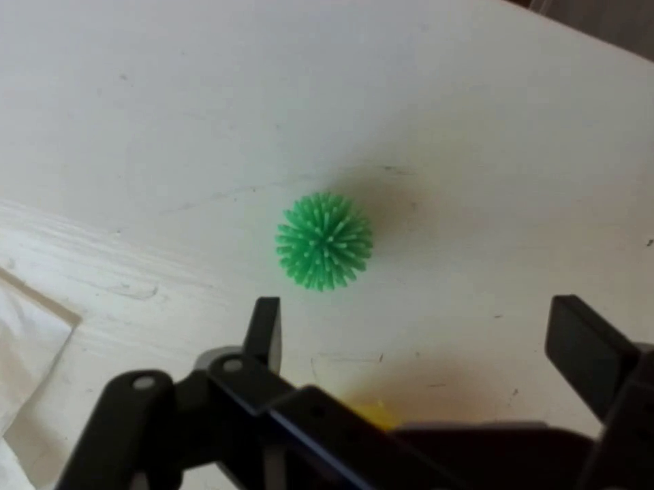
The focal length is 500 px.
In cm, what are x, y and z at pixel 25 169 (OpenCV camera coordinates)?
(-12.6, -3.2, 20.9)

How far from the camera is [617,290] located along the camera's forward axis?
0.729ft

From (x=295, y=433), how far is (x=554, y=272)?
0.565 feet

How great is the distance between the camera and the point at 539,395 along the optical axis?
23.0 centimetres

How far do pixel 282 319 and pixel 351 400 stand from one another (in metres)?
0.050

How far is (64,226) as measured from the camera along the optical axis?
0.700ft

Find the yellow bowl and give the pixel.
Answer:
[377, 413]

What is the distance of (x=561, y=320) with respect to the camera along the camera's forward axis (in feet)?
0.498

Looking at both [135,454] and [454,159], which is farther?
[454,159]

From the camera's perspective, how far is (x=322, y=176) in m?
0.212

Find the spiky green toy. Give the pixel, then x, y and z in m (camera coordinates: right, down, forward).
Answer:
(324, 241), at (-0.001, -0.001, 0.191)

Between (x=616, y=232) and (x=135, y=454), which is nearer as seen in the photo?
(x=135, y=454)

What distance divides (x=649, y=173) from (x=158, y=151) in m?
0.207

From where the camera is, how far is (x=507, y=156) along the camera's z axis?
0.211 metres

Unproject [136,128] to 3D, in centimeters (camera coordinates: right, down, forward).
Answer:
(-7.9, -4.8, 20.7)

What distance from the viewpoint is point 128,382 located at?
0.346ft

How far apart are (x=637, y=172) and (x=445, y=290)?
0.310 ft

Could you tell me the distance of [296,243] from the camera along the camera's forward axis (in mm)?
195

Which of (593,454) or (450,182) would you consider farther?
(450,182)
